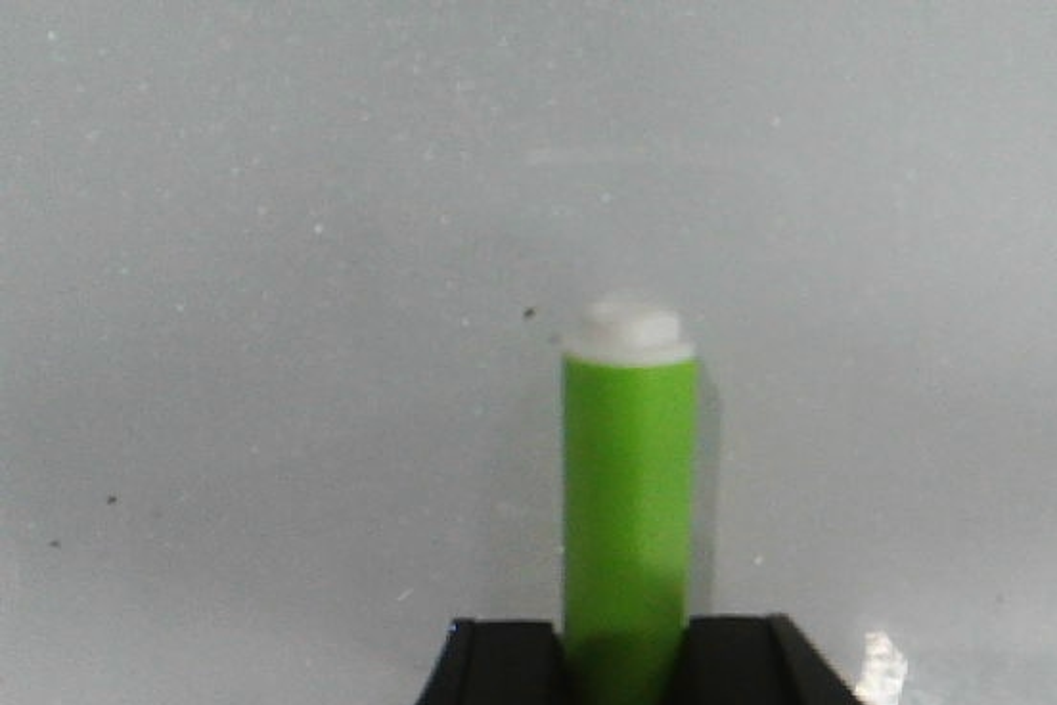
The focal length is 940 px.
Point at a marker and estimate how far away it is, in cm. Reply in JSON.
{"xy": [627, 364], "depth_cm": 9.7}
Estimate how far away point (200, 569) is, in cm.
12.7
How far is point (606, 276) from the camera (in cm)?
11.4
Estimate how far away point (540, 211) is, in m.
0.11
